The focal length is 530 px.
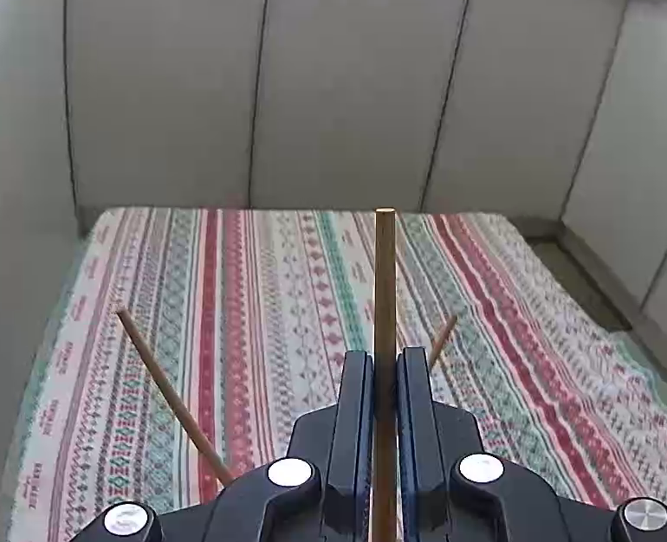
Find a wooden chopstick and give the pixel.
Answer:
[383,305]

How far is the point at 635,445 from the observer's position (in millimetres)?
436

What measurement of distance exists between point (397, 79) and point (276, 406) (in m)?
0.804

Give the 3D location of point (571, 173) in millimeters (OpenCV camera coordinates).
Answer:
(613, -248, 1265)

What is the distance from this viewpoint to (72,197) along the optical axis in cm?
107.1

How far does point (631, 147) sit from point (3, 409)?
1330mm

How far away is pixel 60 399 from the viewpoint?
41.8cm

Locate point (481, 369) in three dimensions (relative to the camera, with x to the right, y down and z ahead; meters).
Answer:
(0.149, 0.102, 0.524)

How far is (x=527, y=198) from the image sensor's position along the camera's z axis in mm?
1292

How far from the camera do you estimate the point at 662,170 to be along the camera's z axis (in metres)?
0.956

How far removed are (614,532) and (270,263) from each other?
22.80 inches

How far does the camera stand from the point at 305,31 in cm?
96.3

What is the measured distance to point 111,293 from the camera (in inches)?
21.33

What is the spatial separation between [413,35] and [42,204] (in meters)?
0.801

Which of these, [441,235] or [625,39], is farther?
[625,39]

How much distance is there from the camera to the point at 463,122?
1.131 metres

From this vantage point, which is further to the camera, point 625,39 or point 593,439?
point 625,39

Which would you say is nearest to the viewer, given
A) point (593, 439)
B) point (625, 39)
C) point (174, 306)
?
point (593, 439)
